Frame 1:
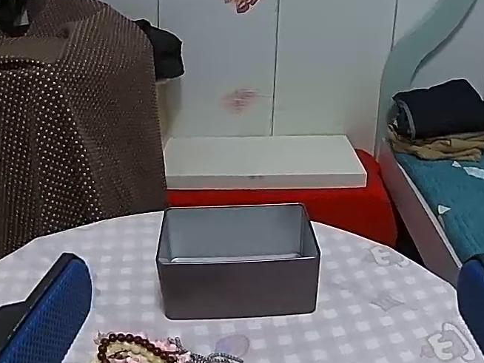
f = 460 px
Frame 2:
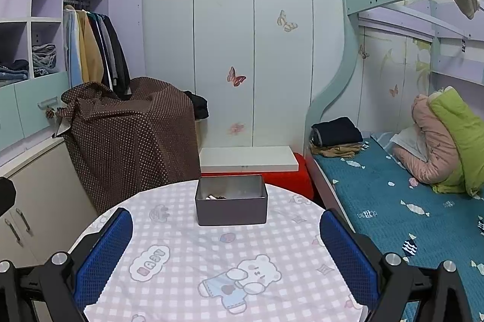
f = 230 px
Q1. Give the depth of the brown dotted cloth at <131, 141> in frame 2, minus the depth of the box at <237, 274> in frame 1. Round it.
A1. 49 cm

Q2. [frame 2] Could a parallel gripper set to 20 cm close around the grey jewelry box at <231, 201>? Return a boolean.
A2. true

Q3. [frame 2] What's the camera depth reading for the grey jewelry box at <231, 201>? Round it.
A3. 44 cm

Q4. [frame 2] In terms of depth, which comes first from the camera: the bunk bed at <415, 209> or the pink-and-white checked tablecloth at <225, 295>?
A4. the pink-and-white checked tablecloth

